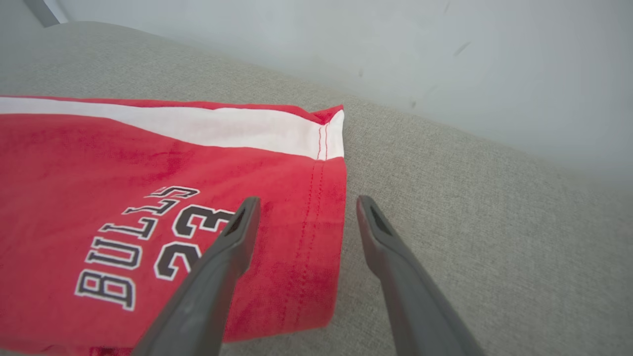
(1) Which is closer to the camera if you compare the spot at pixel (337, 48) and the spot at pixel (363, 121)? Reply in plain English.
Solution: Pretty sure it's the spot at pixel (363, 121).
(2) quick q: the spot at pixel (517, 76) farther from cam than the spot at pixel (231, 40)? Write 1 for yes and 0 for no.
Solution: 0
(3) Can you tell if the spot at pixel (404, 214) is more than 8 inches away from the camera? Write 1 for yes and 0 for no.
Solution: 0
